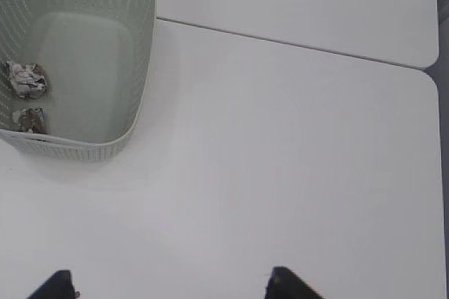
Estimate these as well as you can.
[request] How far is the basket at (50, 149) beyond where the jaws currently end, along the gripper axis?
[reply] 288 millimeters
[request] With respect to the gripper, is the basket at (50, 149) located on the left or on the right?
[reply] Left
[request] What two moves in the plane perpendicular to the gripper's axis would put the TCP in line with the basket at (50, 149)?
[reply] 107 millimeters to the left, 58 millimeters down
